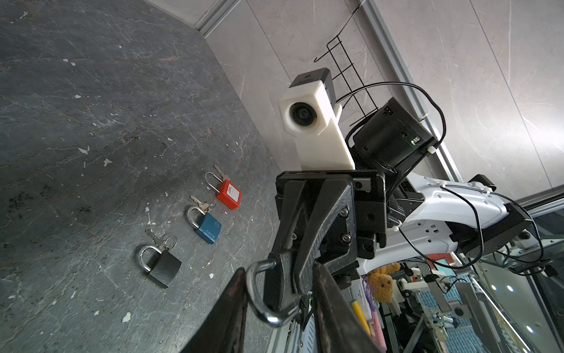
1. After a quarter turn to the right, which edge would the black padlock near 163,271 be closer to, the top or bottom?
top
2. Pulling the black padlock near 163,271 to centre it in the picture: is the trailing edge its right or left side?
left
